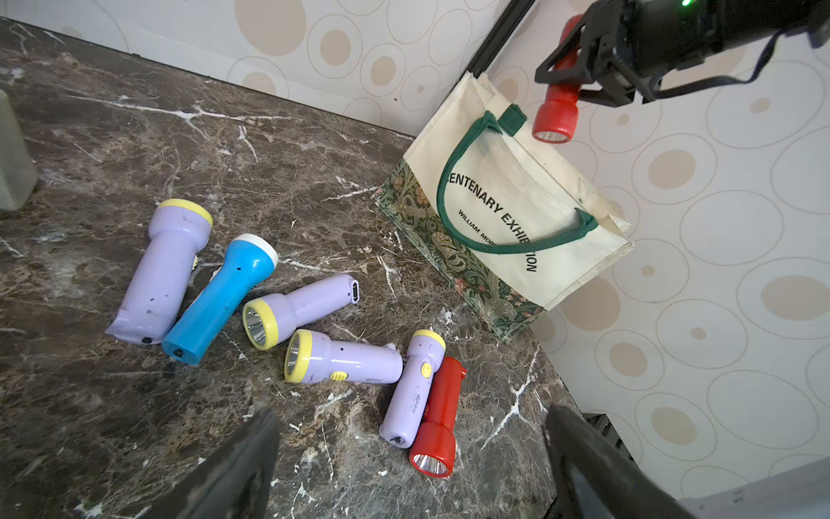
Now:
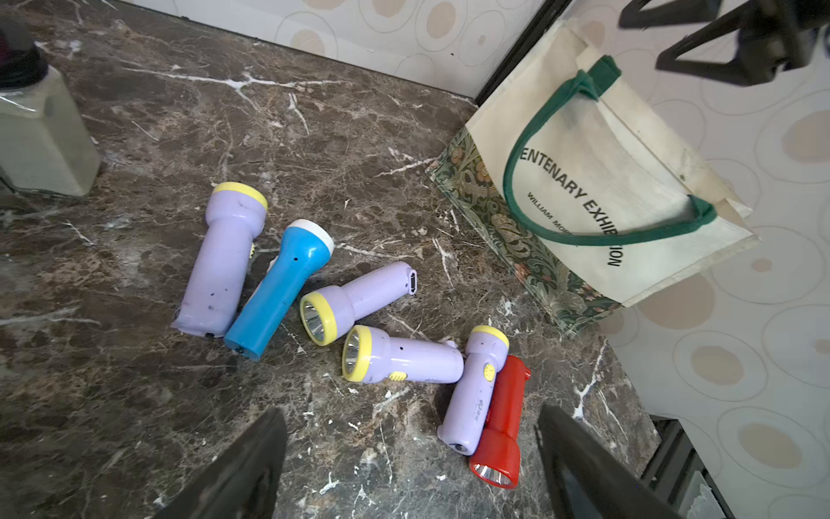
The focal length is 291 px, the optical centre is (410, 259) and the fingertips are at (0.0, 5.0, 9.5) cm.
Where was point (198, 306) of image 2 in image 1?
[136, 310]
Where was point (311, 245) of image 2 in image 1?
[255, 257]
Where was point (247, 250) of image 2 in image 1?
[190, 261]
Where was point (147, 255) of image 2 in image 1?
[83, 268]
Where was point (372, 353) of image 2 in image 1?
[312, 354]
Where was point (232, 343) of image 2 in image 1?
[170, 345]
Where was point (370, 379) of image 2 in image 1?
[310, 378]
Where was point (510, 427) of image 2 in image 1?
[447, 420]
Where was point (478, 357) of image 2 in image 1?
[416, 358]
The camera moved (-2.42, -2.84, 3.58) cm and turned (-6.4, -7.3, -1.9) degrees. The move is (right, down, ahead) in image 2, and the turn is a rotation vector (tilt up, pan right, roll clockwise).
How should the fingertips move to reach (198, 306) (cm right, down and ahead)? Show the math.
Same point in image 1: (136, 310)
Lens distortion: small
Corrected for the turn = (136, 310) rotated by (6.4, 7.3, 1.9) degrees = (200, 266)
Parallax in y = 266 - 306 = -40 px
Pixels from centre = 266 - 259 = 7 px
Depth = (focal length × move down - pixels from centre × move ahead) / parallax = (291 × (-2.84) - 7 × 3.58) / (-40) = (-826.44 - 25.06) / (-40) = -851.5 / (-40) = 21.3 cm
Right of the camera ≈ -15.6 cm
Down from the camera ≈ 3.2 cm
Offset = (right, down, depth) - fingertips = (-15.6, 3.2, 21.3) - (0.0, 5.0, 9.5) = (-15.6, -1.8, 11.8) cm
Between the fingers? no
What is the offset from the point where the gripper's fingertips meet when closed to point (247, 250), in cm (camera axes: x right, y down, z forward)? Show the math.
Same point in image 1: (190, 261)
Lens distortion: small
Corrected for the turn = (190, 261) rotated by (6.4, 7.3, 1.9) degrees = (243, 223)
Parallax in y = 223 - 250 = -27 px
Pixels from centre = 223 - 259 = -36 px
Depth = (focal length × move down - pixels from centre × move ahead) / parallax = (291 × (-2.84) - (-36) × 3.58) / (-27) = (-826.44 - (-128.88)) / (-27) = -697.56 / (-27) = 25.8 cm
Right of the camera = (x - centre x) × depth / focal length = (247 - 410) × 25.8 / 291 = -14.5 cm
Down from the camera = (y - centre y) × depth / focal length = (250 - 259) × 25.8 / 291 = -0.8 cm
Offset = (right, down, depth) - fingertips = (-14.5, -0.8, 25.8) - (0.0, 5.0, 9.5) = (-14.5, -5.8, 16.3) cm
Between the fingers? no
